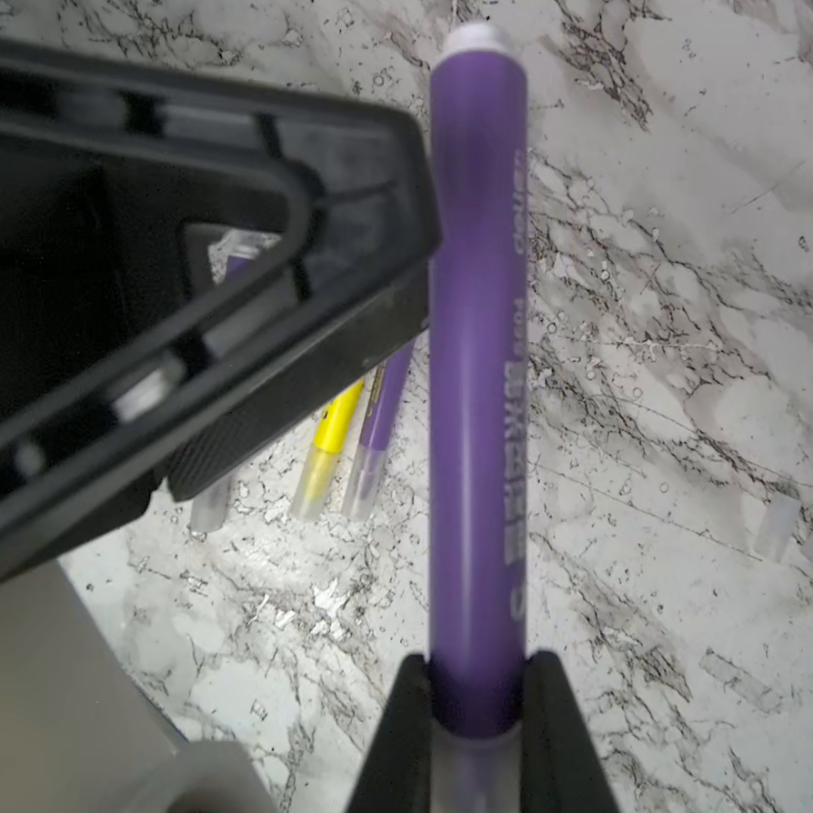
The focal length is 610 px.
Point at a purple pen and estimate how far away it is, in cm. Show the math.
Pixel: (476, 77)
Edges: (430, 381), (525, 381)
Apparent span = 525 - 430 = 95 px
Real span ≈ 1.4 cm
Depth = focal length × real span / apparent span = 610 × 1.4 / 95 = 9.0 cm
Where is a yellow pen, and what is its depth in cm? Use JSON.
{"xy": [319, 456], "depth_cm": 30.7}
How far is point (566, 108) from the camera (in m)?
0.329
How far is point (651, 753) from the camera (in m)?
0.355
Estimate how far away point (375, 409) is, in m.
0.311
